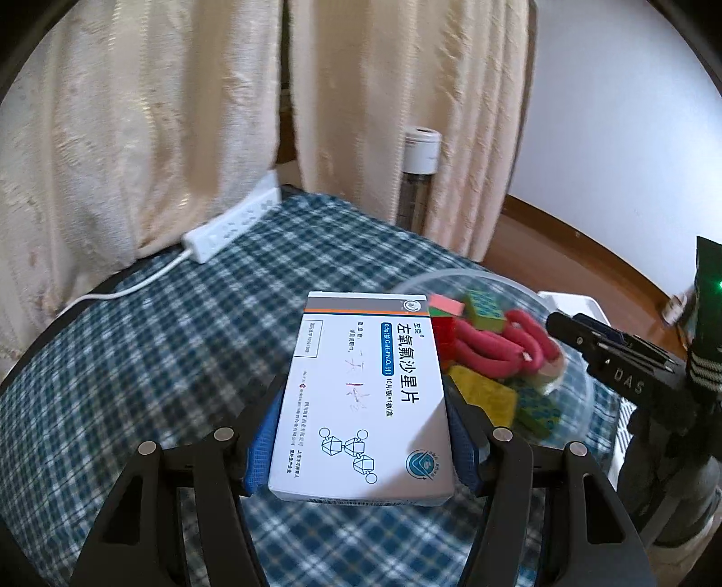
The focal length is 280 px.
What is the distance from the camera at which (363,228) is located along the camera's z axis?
407mm

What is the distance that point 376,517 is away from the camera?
15.2 cm

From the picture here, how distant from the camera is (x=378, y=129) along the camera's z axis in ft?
1.464

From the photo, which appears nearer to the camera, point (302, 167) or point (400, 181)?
point (302, 167)

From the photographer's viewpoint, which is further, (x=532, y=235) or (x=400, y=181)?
(x=532, y=235)

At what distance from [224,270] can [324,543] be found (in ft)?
1.075

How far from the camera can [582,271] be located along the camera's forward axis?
1662 mm

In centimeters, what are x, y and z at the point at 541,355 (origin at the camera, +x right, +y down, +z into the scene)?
(15.6, 4.3, 20.3)

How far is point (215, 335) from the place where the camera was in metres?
0.260

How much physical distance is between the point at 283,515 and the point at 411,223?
686 millimetres

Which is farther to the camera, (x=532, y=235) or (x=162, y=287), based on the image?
(x=532, y=235)

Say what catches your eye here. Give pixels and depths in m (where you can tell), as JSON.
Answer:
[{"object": "white medicine box", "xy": [366, 402], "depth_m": 0.100}, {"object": "white power strip", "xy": [230, 226], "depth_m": 0.370}, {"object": "clear plastic bowl", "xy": [582, 398]}]

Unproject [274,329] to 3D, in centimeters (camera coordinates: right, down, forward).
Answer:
(-8.8, 2.4, 26.8)

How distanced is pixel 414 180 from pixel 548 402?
551 mm

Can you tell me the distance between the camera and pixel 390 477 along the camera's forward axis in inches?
3.14

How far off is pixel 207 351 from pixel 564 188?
2.641 metres

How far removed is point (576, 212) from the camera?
1.795 meters

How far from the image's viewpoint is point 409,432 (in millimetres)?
91
